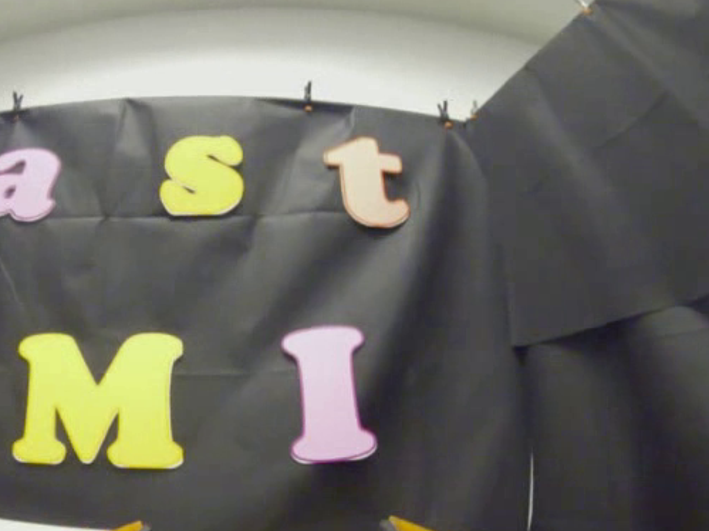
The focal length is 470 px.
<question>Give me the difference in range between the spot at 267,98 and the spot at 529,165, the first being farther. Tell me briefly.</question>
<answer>Looks like 0.161 metres.</answer>
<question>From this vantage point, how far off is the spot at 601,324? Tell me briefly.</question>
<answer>Its depth is about 0.719 metres.</answer>
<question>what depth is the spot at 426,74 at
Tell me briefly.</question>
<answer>Depth: 1.786 metres.</answer>
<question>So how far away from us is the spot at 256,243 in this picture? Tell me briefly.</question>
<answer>I'd estimate 0.928 metres.</answer>
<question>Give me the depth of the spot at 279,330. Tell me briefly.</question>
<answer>Depth: 0.854 metres.</answer>
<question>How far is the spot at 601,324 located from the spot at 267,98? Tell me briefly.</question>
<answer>Roughly 0.981 metres in a straight line.</answer>
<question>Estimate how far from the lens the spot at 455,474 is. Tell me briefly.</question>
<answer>0.802 metres from the camera.</answer>
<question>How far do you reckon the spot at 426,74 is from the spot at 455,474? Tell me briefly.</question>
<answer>Around 1.712 metres.</answer>
